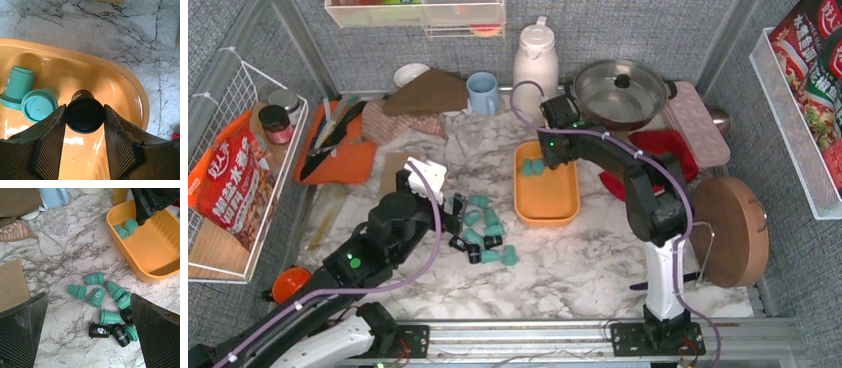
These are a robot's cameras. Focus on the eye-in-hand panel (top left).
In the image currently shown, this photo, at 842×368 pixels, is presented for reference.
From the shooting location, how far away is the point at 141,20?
6.52 inches

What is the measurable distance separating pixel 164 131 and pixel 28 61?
19.7 centimetres

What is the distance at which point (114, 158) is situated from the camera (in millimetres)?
93

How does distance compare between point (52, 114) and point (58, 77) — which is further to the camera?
point (58, 77)

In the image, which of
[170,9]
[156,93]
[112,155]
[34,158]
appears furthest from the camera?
[156,93]

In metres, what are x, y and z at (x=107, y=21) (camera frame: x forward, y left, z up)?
(0.165, -0.019, 0.075)

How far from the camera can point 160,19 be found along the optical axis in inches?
6.52

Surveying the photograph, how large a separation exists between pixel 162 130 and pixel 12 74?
20.0cm

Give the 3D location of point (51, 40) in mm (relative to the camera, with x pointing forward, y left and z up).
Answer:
(170, 44, 55)

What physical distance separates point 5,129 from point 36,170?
6.38 inches

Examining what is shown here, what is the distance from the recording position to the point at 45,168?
0.239 ft

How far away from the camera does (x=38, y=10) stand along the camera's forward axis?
161 mm

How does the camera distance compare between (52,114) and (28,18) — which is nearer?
(52,114)

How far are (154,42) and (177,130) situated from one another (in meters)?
0.123

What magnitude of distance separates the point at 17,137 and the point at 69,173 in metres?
0.182

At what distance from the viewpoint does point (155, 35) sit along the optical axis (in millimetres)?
170

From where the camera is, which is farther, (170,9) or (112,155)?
(170,9)

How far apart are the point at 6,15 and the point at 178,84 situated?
216 mm

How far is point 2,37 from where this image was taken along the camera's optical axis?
168mm

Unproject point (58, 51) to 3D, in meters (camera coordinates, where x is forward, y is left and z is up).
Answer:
(0.109, 0.023, 0.028)

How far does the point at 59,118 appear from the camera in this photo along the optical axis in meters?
0.106

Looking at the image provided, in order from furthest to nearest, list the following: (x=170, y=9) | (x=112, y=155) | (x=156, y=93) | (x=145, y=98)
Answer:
(x=156, y=93)
(x=170, y=9)
(x=145, y=98)
(x=112, y=155)

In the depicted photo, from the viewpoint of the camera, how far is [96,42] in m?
0.171
